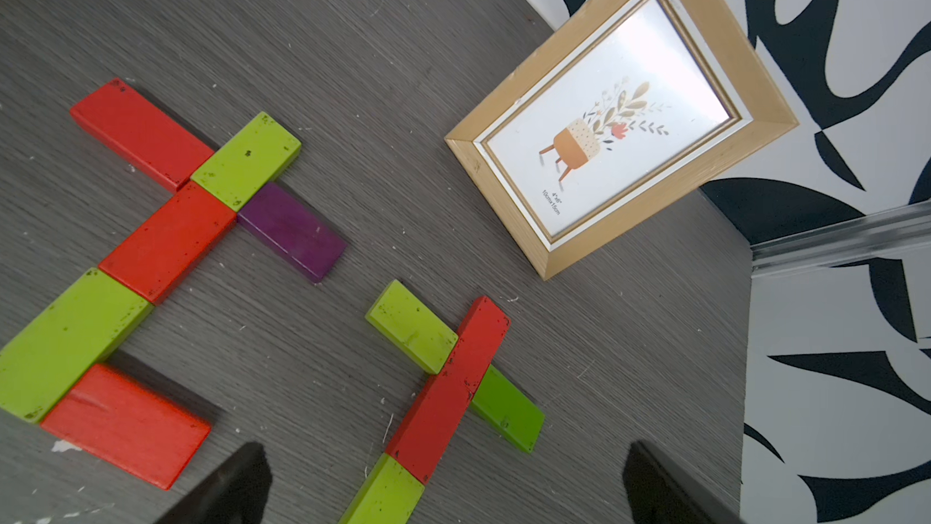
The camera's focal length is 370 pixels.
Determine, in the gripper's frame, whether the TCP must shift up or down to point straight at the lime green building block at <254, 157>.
up

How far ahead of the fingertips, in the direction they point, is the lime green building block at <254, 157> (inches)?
6.3

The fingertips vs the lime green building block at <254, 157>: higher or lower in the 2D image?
lower

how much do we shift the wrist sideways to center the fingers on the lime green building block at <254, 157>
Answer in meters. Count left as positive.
0.122

